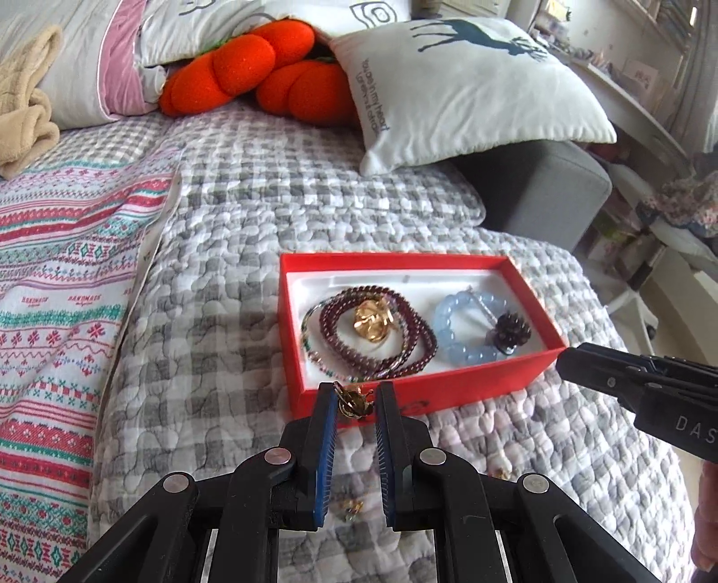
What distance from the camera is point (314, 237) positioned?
306mm

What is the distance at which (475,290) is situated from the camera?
244mm

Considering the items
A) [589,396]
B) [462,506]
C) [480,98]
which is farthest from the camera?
[480,98]

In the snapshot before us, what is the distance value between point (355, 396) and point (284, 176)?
356 millimetres

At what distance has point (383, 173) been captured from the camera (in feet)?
1.50

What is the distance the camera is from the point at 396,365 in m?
0.18

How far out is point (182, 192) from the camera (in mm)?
347

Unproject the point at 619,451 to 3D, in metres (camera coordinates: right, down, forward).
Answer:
(0.237, 0.137, 0.210)

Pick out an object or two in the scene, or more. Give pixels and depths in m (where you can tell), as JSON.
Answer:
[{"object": "quilt", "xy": [352, 507], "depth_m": 0.159}, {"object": "red box", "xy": [431, 395], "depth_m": 0.186}, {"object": "blue bead bracelet", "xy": [462, 330]}, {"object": "small gold earring", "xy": [352, 402], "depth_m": 0.123}, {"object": "orange plush", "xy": [260, 76], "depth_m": 0.517}, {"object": "patterned blanket", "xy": [59, 292]}]

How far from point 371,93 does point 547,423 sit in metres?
0.46

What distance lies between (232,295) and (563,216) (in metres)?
0.48

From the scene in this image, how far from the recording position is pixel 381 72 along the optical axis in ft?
1.32

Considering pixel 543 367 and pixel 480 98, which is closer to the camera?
pixel 543 367

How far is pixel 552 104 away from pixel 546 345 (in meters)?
0.37

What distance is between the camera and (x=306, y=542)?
0.457ft

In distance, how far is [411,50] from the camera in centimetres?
39.3

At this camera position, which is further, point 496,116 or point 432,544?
point 496,116

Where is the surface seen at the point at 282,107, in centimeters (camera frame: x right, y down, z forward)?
(-15.0, -37.5, 54.9)
